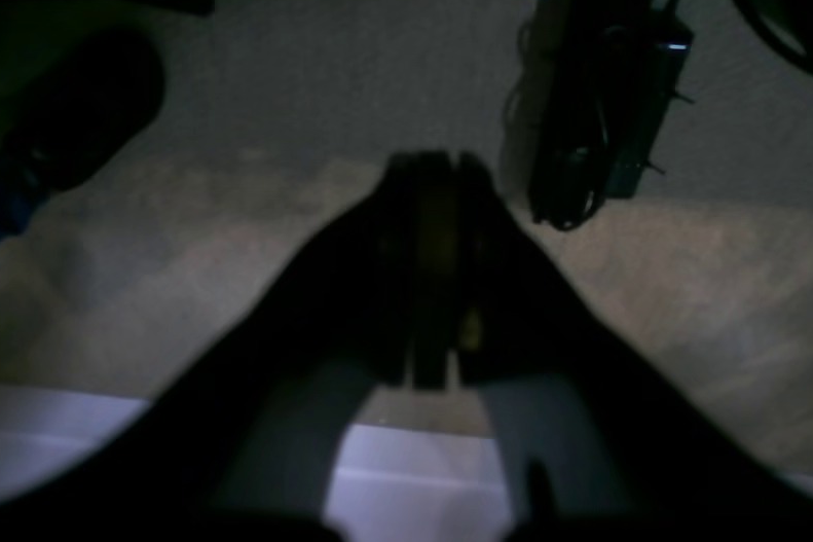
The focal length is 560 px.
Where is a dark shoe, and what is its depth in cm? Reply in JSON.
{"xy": [82, 103], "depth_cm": 63.9}
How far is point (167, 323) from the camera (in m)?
0.982
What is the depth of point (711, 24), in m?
0.647
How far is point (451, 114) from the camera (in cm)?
69.9
